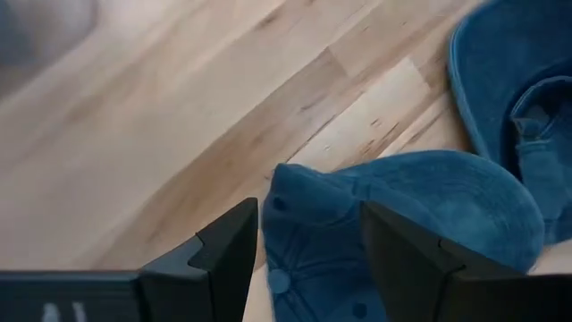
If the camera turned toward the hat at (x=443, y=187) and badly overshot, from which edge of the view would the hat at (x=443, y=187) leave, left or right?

left

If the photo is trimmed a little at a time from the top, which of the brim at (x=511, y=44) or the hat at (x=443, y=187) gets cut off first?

the brim

